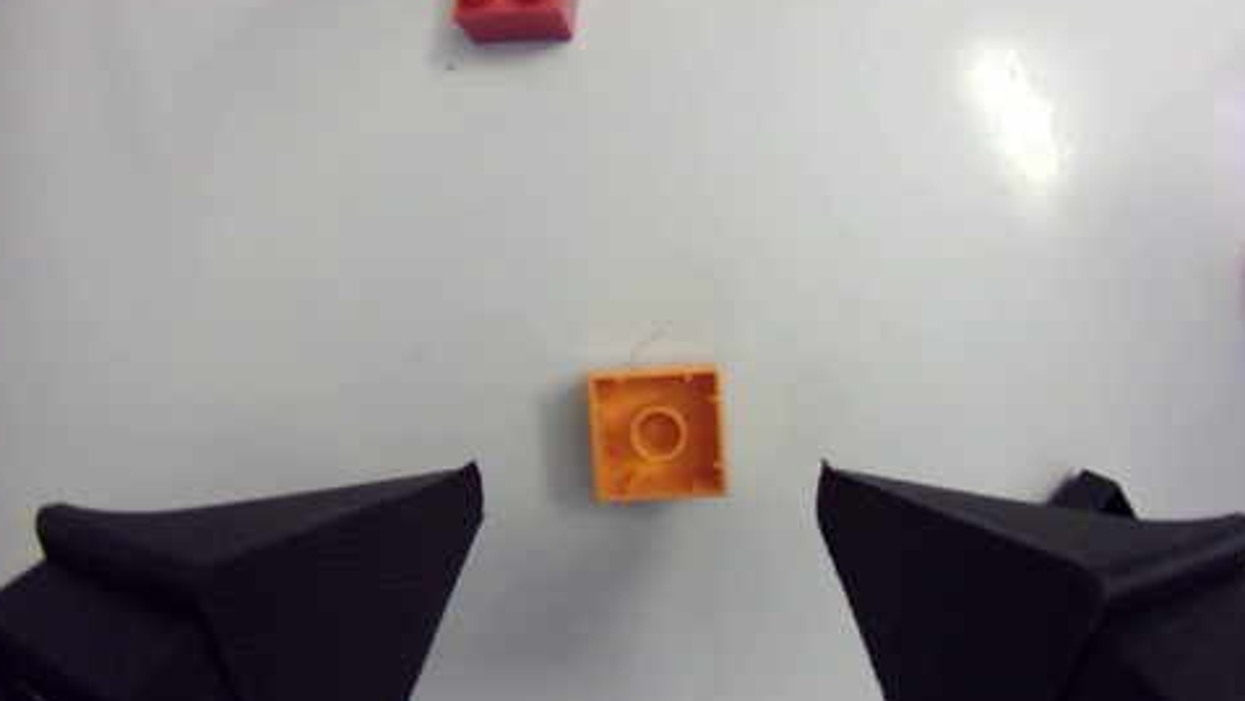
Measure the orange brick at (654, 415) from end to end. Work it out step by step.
Real size ≈ 3.3 cm
Edges: (652, 367), (660, 500)
Size in the image = √((660 - 652)² + (500 - 367)²) = 133 px
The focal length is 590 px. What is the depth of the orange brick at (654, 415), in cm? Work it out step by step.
Depth = focal length · real size / size in the image = 590 · 3.3 / 133 = 14.6 cm
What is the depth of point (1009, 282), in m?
0.15
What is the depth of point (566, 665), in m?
0.17
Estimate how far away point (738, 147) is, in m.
0.15
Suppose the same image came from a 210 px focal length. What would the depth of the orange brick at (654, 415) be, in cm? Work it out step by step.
Depth = focal length · real size / size in the image = 210 · 3.3 / 133 = 5.2 cm
